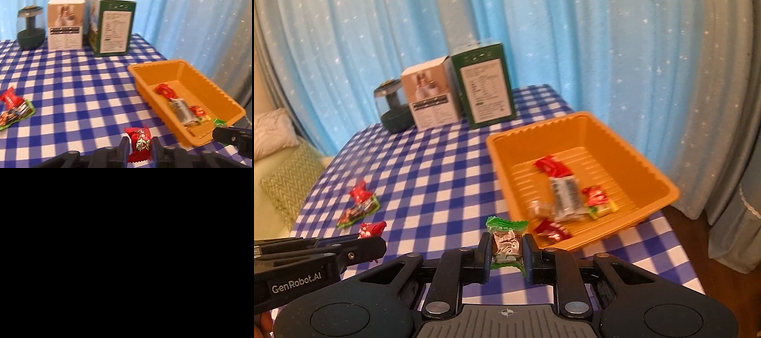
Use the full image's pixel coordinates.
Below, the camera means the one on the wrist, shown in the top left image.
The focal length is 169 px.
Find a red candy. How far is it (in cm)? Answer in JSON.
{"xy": [140, 144], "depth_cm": 14.2}
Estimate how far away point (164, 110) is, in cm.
33.4
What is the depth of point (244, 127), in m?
1.134
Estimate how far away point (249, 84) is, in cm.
112.0
